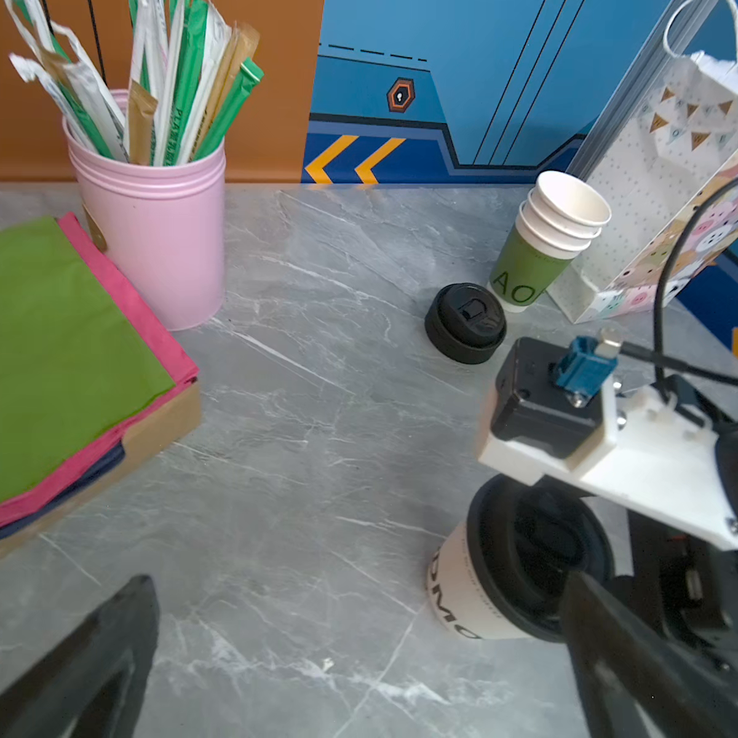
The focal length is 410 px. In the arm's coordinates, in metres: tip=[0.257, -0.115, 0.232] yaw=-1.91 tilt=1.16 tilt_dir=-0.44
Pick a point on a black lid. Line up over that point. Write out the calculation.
Black lid: pixel (464, 318)
Going straight down, the gripper lands at: (272, 681)
Gap right in the image ≈ 0.162 m
Gap up in the image ≈ 0.294 m
Image right, in the arm's axes = (cos(yaw), sin(yaw)) = (cos(-1.91), sin(-1.91)) = (-0.333, -0.943)
Image up, in the arm's axes = (-sin(yaw), cos(yaw)) = (0.943, -0.333)
Move = gap right · image right + gap up · image up = 0.162 · (-0.333, -0.943) + 0.294 · (0.943, -0.333) = (0.223, -0.251) m
Target = tip + move = (0.257, -0.115) + (0.223, -0.251) = (0.480, -0.366) m
Length of the move = √(0.223² + (-0.251)²) = 0.336 m
Lined up to begin with (within 0.02 m)? 0.336 ≥ 0.02, so no
